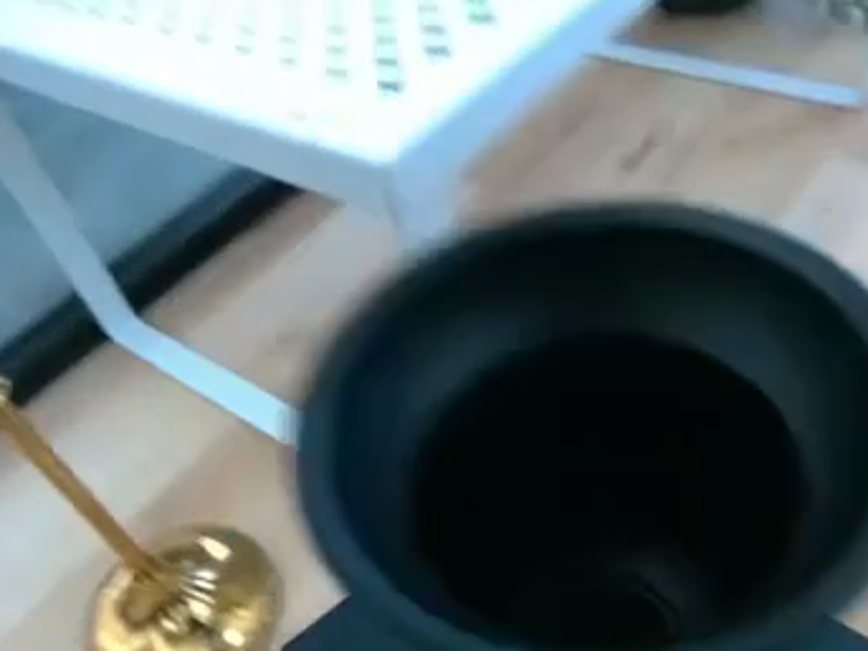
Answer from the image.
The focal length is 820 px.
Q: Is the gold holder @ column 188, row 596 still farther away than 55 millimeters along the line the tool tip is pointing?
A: yes
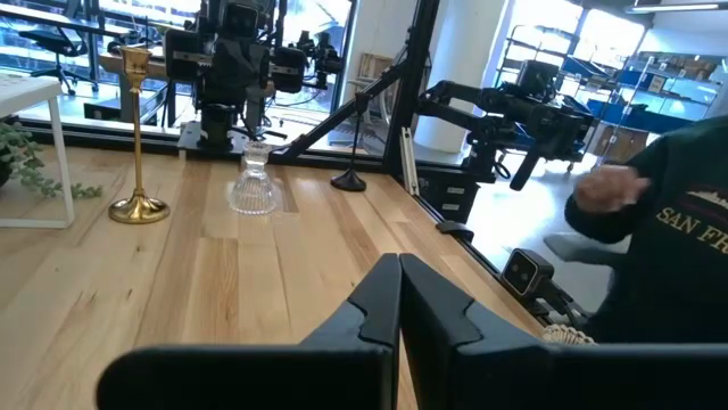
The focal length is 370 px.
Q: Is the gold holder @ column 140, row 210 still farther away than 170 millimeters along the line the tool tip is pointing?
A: yes
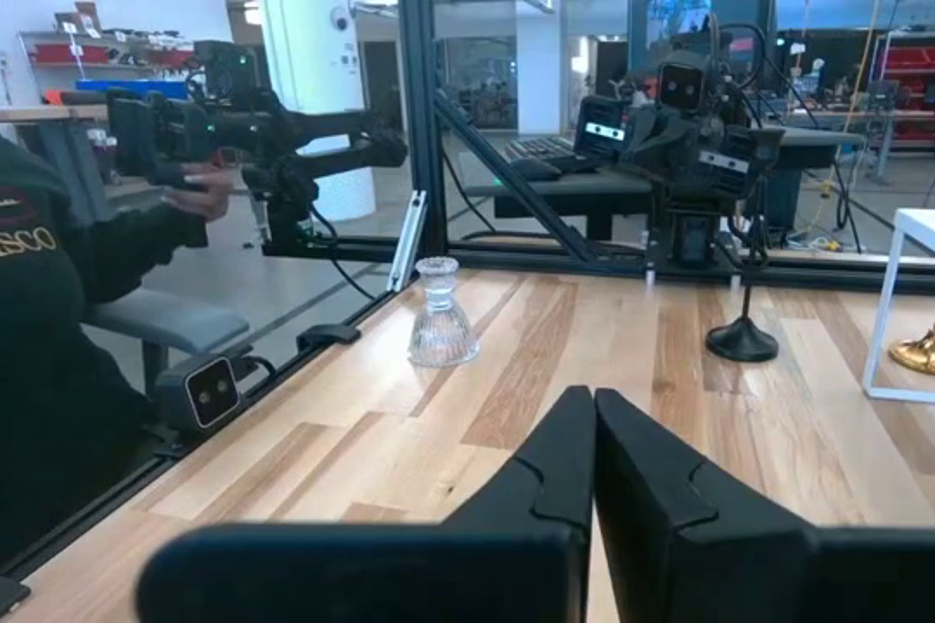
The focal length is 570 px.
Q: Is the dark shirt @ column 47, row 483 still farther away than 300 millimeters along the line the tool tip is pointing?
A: no
